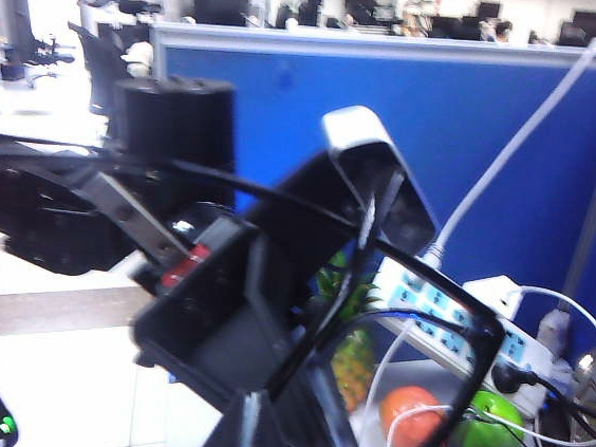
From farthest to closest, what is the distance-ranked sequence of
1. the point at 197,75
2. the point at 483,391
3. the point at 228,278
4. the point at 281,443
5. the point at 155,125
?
1. the point at 483,391
2. the point at 197,75
3. the point at 155,125
4. the point at 228,278
5. the point at 281,443

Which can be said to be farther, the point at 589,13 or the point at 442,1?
the point at 442,1

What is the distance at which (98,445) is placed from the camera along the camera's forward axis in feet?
4.866

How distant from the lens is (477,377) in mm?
144

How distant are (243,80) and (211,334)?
0.376 metres

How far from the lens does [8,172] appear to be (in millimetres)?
274

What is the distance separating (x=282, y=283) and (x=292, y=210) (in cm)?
3.8

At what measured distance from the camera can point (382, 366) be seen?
1.810ft

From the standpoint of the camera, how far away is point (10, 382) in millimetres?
1667

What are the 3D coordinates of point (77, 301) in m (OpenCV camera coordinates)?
(-0.959, 0.340, 2.108)

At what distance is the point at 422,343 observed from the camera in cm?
60.0

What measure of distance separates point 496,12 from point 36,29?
451.3 centimetres

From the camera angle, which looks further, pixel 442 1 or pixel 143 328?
pixel 442 1

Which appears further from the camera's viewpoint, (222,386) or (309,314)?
(309,314)

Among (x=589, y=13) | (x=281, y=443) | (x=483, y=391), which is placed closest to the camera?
(x=281, y=443)

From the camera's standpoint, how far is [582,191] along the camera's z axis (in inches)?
26.49

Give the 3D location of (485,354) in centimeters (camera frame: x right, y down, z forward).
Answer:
(5.5, 3.9, 14.3)

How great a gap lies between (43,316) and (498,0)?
473.4 centimetres

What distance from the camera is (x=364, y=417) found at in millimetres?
627

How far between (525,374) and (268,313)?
54.8cm

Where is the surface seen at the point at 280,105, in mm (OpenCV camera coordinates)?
(-19, -130, 523)

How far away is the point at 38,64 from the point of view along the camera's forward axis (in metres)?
4.593

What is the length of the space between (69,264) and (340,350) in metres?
0.381
